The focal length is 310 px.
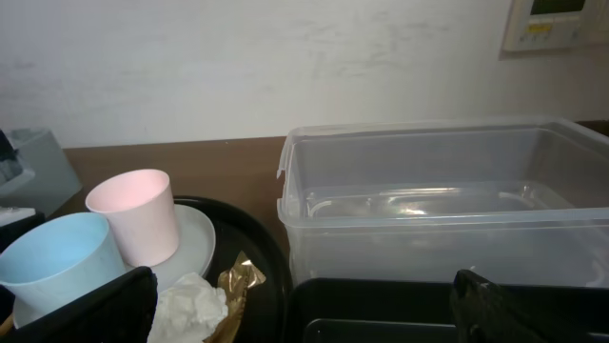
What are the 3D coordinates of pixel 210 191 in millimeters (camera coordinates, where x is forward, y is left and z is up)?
(469, 138, -31)

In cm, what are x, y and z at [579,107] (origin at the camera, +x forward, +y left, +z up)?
(58.5, -53.2, 12.1)

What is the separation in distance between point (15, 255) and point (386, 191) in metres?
0.390

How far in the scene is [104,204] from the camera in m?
0.305

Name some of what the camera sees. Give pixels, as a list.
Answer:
- clear tub (428, 191)

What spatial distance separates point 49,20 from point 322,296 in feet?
2.130

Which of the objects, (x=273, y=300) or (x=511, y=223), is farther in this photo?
(x=273, y=300)

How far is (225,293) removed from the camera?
0.259 m

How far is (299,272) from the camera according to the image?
10.33 inches

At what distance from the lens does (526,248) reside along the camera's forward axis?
0.235 metres

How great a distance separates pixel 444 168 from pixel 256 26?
15.09 inches

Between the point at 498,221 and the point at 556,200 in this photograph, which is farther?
the point at 556,200

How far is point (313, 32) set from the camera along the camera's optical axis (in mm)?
533

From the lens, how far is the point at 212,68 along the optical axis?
0.567 m

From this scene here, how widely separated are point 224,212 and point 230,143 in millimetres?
264

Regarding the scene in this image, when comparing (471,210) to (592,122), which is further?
(592,122)

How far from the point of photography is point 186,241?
34.9 cm

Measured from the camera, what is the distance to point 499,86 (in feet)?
1.868
